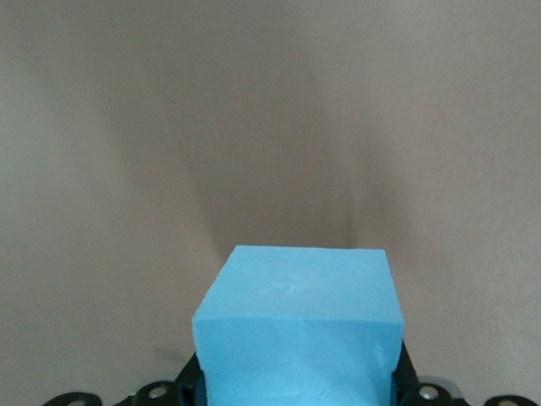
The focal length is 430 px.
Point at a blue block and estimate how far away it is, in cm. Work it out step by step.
Pixel: (299, 326)
Edge pixels: (198, 356), (398, 356)
Size in pixels = 398 - 198 = 200 px
True size ~ 5.6 cm
Distance from the camera = focal length * true size / size in pixels = 430 * 5.6 / 200 = 12.0 cm
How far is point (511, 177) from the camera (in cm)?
20.2
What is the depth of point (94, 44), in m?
0.229
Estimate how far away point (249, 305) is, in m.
0.122
